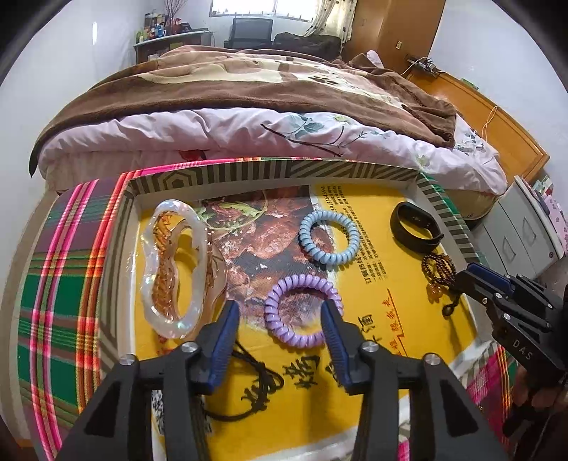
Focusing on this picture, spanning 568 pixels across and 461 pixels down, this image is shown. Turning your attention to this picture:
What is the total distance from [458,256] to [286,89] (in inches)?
25.16

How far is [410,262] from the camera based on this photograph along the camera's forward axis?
184mm

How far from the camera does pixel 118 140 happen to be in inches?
13.60

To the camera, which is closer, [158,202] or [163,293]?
[163,293]

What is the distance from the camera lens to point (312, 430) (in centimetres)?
10.1

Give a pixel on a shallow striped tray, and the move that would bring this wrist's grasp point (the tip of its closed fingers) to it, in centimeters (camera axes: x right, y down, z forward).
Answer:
[249, 174], offset (-2.9, -10.1, 5.6)

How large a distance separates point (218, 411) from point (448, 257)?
9.61 inches

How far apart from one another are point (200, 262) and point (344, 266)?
11.0 cm

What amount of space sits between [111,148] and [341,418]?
60.5 centimetres

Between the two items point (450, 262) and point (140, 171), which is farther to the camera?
point (140, 171)

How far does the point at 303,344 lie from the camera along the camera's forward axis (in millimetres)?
126

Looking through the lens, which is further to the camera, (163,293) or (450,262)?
(450,262)

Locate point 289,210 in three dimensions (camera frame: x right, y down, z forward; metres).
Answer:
(0.007, -0.034, 0.194)

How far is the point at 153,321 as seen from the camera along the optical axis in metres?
0.097

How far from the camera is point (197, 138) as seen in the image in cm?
39.7

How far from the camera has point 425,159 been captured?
50.8 cm

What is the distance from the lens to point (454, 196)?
2.008 ft

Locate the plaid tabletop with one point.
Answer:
[57, 284]

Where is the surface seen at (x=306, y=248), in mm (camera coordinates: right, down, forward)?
(19, 0, 166)
